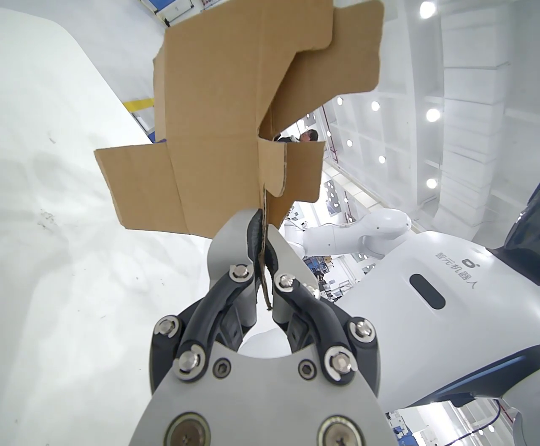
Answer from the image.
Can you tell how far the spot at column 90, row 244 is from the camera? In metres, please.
0.27
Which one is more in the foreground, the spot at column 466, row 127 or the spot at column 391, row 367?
spot at column 391, row 367
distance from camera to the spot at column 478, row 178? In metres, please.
3.85
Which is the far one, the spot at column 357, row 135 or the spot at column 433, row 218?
spot at column 357, row 135
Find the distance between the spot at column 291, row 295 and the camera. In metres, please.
0.08
